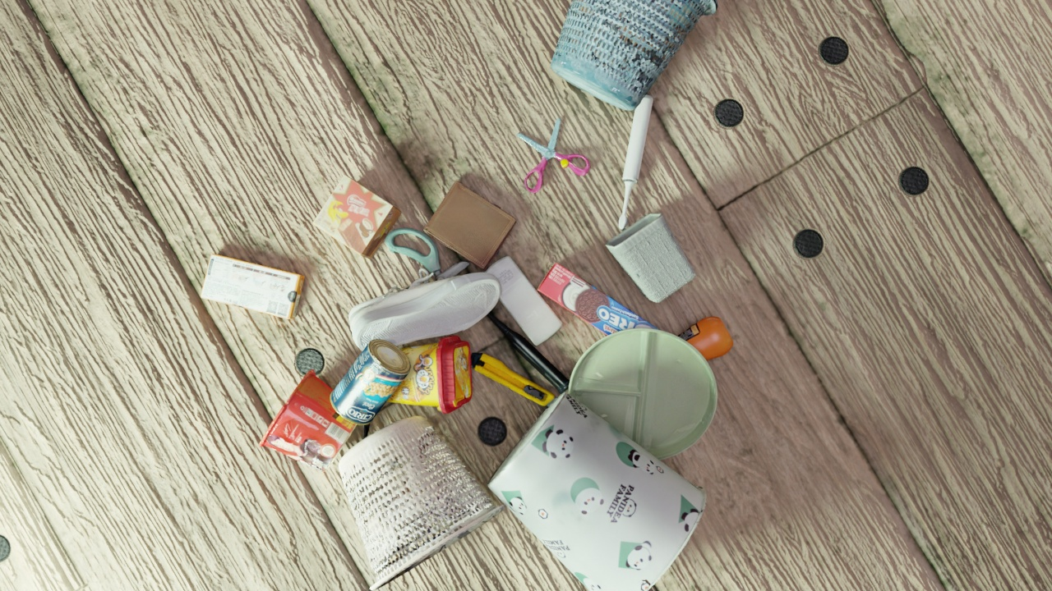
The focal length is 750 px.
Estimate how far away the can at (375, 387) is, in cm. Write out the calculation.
Opposite edges: (397, 346), (343, 418)
Physical span ≈ 13.4 cm
Span in the image = √((397 - 343)² + (418 - 346)²) = 90 px
Depth = focal length · physical span / span in the image = 750 · 13.4 / 90 = 111.7 cm
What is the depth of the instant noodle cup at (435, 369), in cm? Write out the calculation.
Opposite edges: (389, 399), (470, 399)
Physical span ≈ 12.8 cm
Span in the image = 470 - 389 = 81 px
Depth = focal length · physical span / span in the image = 750 · 12.8 / 81 = 118.5 cm
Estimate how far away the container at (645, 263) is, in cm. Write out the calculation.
Opposite edges: (630, 226), (676, 291)
Physical span ≈ 12.6 cm
Span in the image = √((676 - 630)² + (291 - 226)²) = 80 px
Depth = focal length · physical span / span in the image = 750 · 12.6 / 80 = 118.1 cm
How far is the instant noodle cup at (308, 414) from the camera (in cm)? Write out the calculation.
Opposite edges: (314, 372), (262, 446)
Physical span ≈ 14.1 cm
Span in the image = √((314 - 262)² + (446 - 372)²) = 90 px
Depth = focal length · physical span / span in the image = 750 · 14.1 / 90 = 117.5 cm
